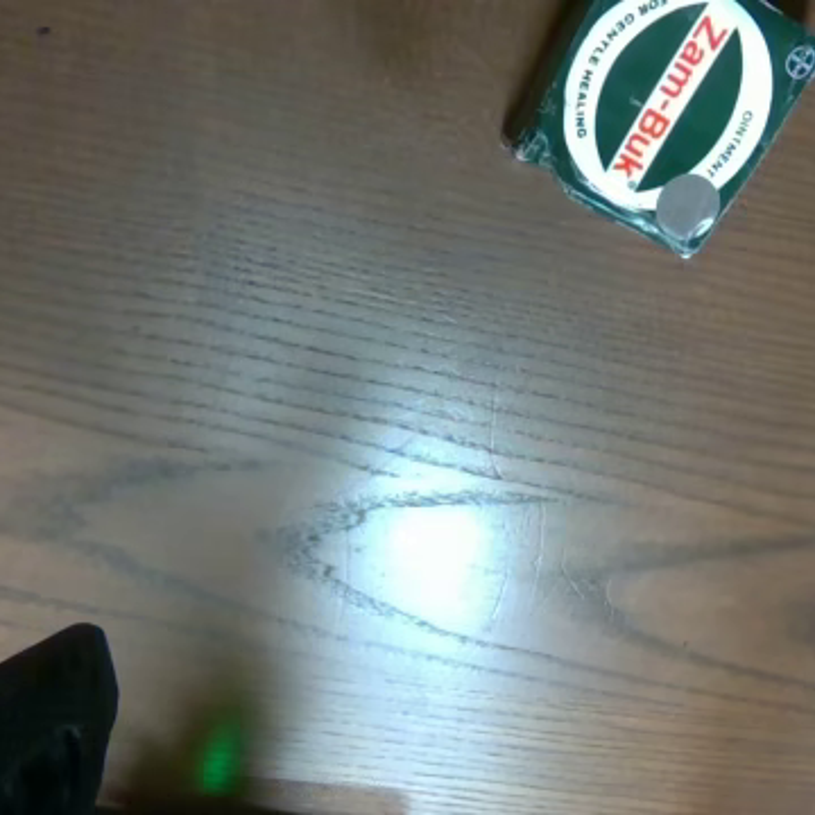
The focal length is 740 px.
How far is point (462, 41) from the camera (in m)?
0.204
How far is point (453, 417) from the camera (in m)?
0.253
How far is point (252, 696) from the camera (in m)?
0.302
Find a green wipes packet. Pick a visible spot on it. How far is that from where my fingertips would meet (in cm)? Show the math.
Where the fingertips would meet: pixel (455, 669), depth ≈ 9.5 cm
Green wipes packet: pixel (675, 78), depth ≈ 17.9 cm
Forward = object depth − fingertip depth = 17.9 − 9.5 = 8.4 cm
Right of the fingertips ≈ 5.3 cm
Down from the fingertips ≈ -11.5 cm
Distance = √(forward² + right² + down²) = √(8.4² + 5.3² + (-11.5)²) = 15.2 cm
